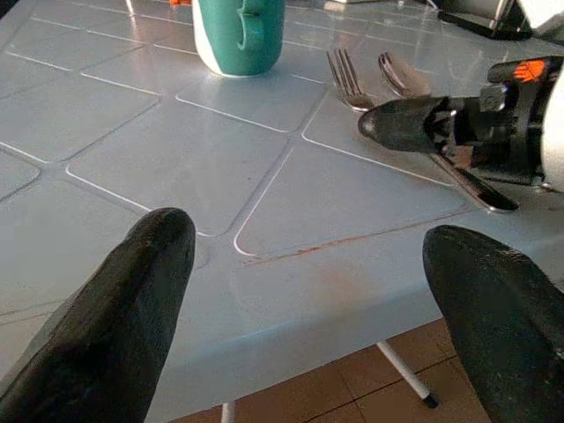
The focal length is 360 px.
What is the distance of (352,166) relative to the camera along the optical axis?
20.3 centimetres

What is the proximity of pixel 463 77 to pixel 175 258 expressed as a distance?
36.1 cm

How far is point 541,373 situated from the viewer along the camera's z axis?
0.192ft

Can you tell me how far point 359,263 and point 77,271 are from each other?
0.108 meters

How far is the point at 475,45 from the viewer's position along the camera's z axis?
1.539 ft

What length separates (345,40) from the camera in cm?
43.6

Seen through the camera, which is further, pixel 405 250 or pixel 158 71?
pixel 158 71

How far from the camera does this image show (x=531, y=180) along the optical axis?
15.5cm

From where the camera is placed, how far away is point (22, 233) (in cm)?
14.5

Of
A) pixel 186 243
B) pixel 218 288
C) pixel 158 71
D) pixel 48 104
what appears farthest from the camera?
pixel 158 71

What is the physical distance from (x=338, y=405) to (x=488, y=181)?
2.488ft

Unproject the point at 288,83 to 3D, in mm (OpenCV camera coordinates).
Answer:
(3, -107, 301)

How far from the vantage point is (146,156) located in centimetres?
19.8

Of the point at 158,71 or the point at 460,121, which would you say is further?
the point at 158,71

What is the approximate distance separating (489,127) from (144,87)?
24.2cm

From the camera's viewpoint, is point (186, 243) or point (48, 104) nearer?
point (186, 243)

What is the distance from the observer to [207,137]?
0.720 ft

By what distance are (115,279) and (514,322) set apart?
0.241ft

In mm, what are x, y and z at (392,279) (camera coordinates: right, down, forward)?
(42, 27, 138)

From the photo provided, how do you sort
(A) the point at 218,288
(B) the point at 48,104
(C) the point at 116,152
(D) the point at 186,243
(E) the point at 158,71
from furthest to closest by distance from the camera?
1. (E) the point at 158,71
2. (B) the point at 48,104
3. (C) the point at 116,152
4. (A) the point at 218,288
5. (D) the point at 186,243

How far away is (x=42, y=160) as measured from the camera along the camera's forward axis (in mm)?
189

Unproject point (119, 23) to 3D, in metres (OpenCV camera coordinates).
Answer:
(-0.208, -0.235, 0.445)

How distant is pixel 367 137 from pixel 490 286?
165mm
